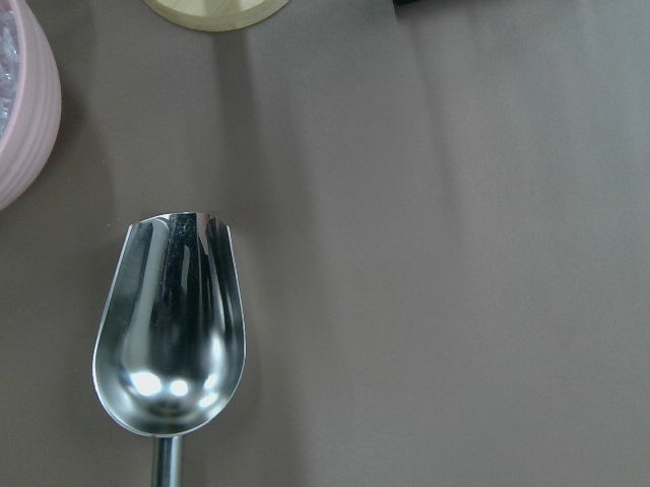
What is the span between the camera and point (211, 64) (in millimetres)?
344

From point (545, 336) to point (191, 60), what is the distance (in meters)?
0.320

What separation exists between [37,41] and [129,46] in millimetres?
86

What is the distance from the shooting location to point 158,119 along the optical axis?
343mm

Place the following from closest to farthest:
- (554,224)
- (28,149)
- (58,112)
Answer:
(28,149), (58,112), (554,224)

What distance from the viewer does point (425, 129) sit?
33.4 centimetres

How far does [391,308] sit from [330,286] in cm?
4.5

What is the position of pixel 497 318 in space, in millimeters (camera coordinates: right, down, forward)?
(118, 53, 325)

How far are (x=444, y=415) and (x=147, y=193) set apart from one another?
0.859 ft

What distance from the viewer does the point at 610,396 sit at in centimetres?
31.9

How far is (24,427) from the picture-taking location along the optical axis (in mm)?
335

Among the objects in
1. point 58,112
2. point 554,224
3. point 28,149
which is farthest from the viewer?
point 554,224

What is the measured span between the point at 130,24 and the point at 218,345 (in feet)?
0.803

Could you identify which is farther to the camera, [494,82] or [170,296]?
[494,82]

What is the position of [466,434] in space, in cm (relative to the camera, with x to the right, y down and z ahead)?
(9.6, 13.2, 32.1)

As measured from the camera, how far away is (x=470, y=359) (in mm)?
324

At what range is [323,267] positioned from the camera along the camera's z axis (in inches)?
13.07

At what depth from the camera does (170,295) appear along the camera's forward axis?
311 mm

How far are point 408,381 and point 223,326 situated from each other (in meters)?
0.132

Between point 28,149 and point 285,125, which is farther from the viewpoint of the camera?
point 285,125

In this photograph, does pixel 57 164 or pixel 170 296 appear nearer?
pixel 170 296

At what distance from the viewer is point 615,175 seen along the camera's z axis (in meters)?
0.327

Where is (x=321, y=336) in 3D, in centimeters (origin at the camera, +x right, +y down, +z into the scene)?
(-0.3, 6.6, 32.9)
